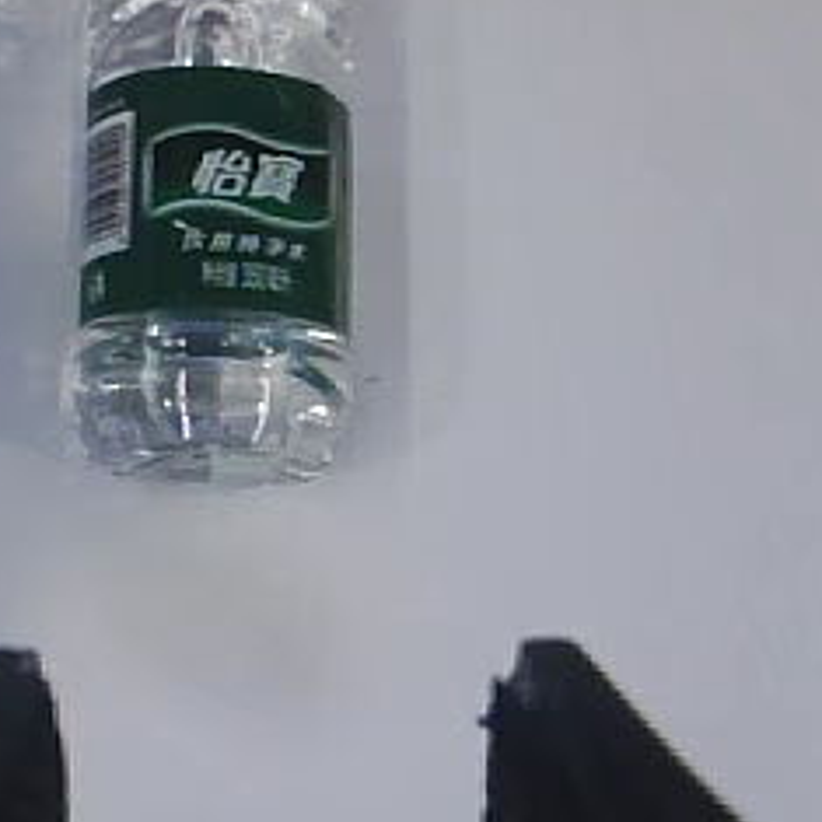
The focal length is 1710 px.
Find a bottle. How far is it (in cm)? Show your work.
Pixel: (215, 271)
Edges: (90, 97), (342, 101)
Span in pixels = √((342 - 90)² + (101 - 97)²) = 252 px
Physical span ≈ 5.5 cm
Distance = focal length × physical span / span in pixels = 1710 × 5.5 / 252 = 37.3 cm
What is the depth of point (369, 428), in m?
0.409
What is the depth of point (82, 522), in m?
0.398
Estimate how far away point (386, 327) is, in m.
0.415
